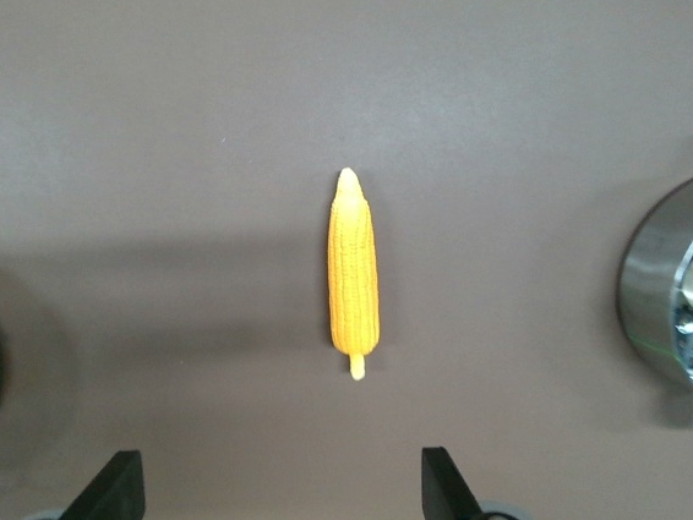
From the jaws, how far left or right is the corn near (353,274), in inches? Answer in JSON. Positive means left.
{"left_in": -2.0}
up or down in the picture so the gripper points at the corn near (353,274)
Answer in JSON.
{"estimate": "up"}
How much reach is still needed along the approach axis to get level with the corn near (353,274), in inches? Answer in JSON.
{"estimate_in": 11.6}
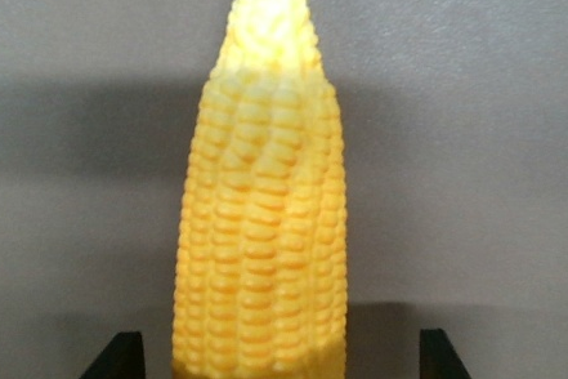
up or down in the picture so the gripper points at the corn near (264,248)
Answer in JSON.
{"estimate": "up"}
